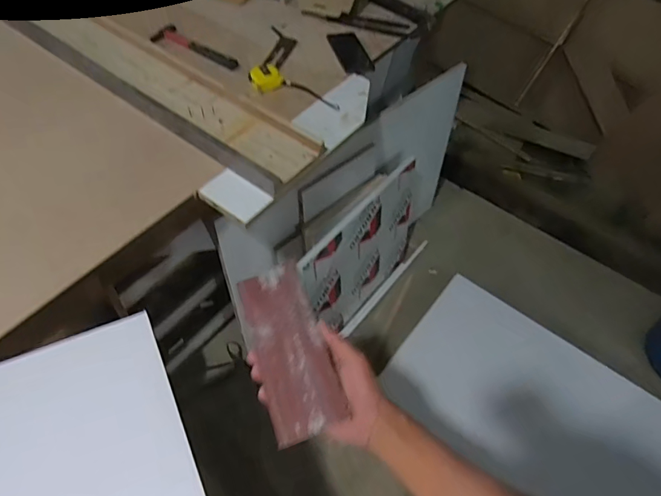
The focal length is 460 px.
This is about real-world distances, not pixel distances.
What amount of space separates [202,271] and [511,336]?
1.101 meters

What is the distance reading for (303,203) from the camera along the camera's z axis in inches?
49.28

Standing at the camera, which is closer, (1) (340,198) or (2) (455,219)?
(1) (340,198)

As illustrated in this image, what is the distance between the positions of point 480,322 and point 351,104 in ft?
3.278

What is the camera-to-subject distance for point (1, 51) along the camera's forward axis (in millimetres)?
1017

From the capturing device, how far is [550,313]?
1859 millimetres

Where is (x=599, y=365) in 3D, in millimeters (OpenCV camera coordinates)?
(910, 399, 1581)

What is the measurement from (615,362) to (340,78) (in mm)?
1463

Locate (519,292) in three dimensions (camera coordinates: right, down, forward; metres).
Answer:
(0.782, 0.184, 1.919)

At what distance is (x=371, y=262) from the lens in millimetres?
1626

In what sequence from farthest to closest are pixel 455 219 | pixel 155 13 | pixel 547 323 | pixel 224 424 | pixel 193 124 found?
pixel 455 219, pixel 547 323, pixel 224 424, pixel 155 13, pixel 193 124

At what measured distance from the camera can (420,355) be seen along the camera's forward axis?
5.317ft

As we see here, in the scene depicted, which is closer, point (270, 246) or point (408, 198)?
point (270, 246)

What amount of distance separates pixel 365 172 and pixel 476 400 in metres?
0.852

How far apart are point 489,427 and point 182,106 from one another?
4.431 ft

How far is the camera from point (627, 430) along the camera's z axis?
4.900ft

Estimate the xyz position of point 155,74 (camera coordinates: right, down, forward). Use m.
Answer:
(-0.399, -0.396, 1.021)

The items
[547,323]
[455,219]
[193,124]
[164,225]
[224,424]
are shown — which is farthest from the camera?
[455,219]

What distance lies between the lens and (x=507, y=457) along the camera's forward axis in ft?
4.872

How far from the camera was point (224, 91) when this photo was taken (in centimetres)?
97.5

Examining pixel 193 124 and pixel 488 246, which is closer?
pixel 193 124

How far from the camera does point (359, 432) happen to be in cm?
48.0

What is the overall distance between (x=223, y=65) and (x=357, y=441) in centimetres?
98.6
